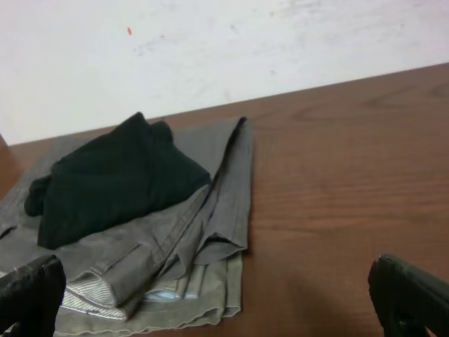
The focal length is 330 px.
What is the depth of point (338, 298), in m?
0.250
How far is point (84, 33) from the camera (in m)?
0.551
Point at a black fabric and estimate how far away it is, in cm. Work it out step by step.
Pixel: (126, 176)
Opposite edges: (39, 228), (176, 147)
Apparent span = √((176 − 39)² + (228 − 147)²) = 159 px
True span ≈ 15.7 cm
Depth = focal length × true span ÷ apparent span = 330 × 15.7 ÷ 159 = 32.6 cm
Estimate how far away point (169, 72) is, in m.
0.584
